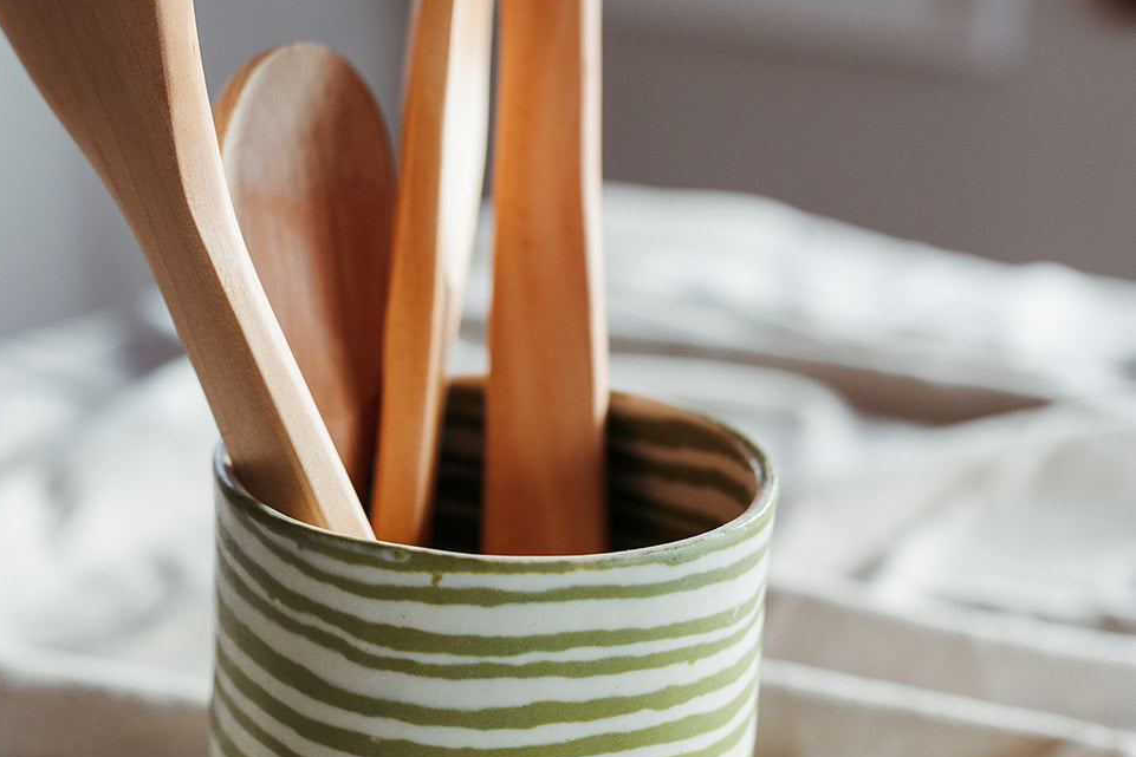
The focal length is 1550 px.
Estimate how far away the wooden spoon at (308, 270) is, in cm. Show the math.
Edge pixels: (247, 63), (367, 500)
Physical size across the view ≈ 9.1 cm
Size in the image = √((367 − 247)² + (500 − 63)²) = 453 px
Distance = focal length × physical size ÷ size in the image = 1550 × 9.1 ÷ 453 = 31.1 cm
